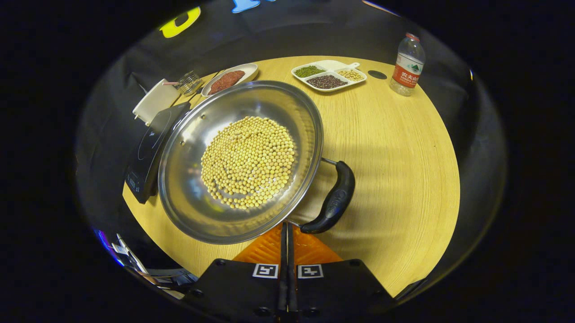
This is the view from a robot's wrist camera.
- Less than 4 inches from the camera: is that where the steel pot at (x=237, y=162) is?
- No.
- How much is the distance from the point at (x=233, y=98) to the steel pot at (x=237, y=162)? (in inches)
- 5.4 inches.
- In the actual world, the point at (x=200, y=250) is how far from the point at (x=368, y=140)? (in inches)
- 14.2 inches.
